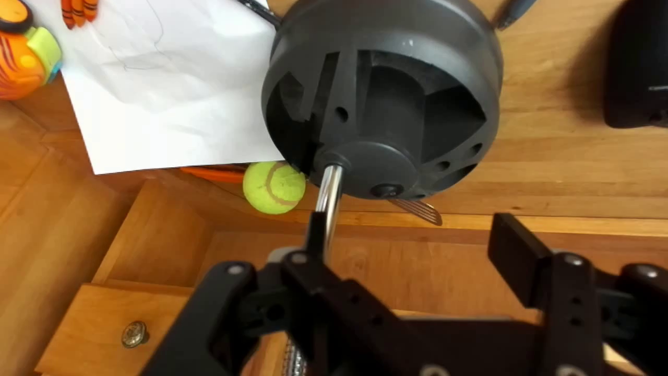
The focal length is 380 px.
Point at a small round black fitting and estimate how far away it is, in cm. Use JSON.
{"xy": [386, 190], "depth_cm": 25.3}
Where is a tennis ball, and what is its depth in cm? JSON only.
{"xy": [274, 186], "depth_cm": 37.1}
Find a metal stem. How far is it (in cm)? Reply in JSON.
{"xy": [330, 196], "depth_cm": 23.3}
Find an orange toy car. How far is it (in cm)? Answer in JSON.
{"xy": [23, 60], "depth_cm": 29.8}
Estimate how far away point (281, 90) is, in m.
0.26
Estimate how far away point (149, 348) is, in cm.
32.2
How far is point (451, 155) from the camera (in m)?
0.24
